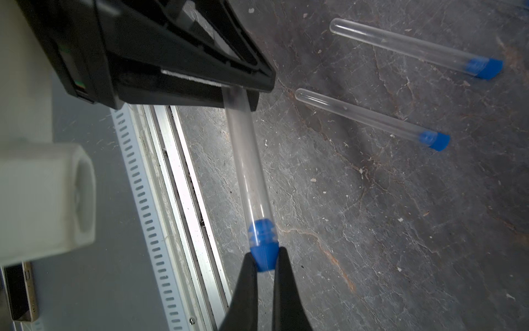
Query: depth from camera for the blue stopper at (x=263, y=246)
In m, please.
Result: 0.085 m.
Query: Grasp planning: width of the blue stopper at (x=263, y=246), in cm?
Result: 1.3 cm.
